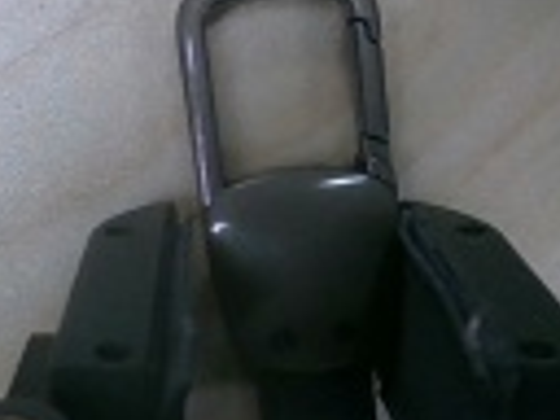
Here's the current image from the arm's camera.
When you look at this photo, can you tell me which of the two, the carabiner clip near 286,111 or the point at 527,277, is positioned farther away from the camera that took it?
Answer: carabiner clip near 286,111
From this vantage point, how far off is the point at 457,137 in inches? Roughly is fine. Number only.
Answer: 4
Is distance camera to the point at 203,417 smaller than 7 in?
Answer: Yes.
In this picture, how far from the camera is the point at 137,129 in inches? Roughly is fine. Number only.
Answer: 4
